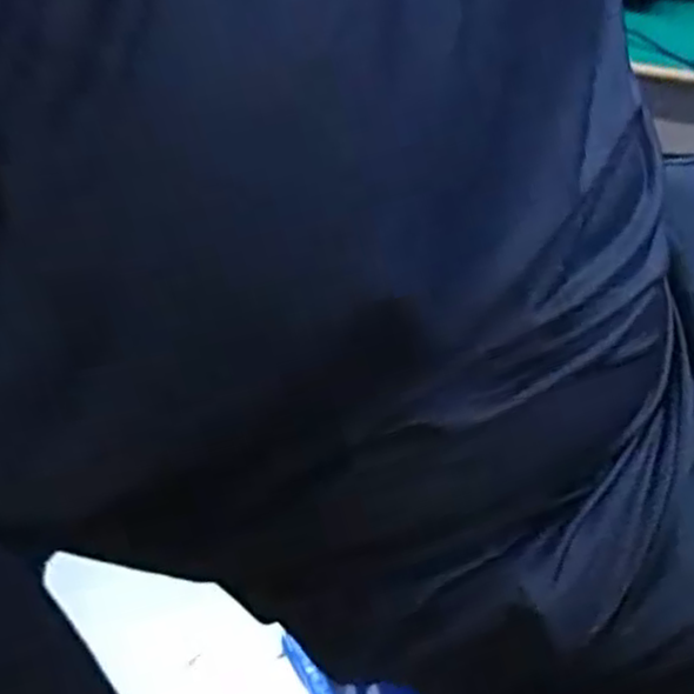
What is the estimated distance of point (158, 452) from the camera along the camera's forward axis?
0.31m

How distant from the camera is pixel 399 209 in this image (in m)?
0.26

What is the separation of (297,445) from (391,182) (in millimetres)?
127

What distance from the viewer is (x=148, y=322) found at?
24.6 centimetres

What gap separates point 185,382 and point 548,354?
15.5 cm

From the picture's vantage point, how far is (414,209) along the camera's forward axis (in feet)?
0.86

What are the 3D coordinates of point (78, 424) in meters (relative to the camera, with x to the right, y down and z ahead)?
(-0.079, 0.026, 0.274)

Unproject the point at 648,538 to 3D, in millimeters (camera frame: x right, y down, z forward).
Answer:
(151, 96, 387)

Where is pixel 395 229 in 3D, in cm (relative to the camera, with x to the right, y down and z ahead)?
(1.7, -3.3, 25.8)

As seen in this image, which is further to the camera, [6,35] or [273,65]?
[273,65]

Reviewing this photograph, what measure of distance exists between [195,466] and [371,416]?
6.9 cm

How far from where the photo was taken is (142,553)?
0.40 m

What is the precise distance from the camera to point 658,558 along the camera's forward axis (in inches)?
15.14

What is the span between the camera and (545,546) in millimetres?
380

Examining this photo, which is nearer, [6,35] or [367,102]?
[6,35]

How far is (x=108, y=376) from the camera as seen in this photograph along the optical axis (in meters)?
0.26

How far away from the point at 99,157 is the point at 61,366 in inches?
2.63

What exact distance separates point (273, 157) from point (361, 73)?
34 mm

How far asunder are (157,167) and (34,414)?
0.294ft

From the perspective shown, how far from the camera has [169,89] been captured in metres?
0.20
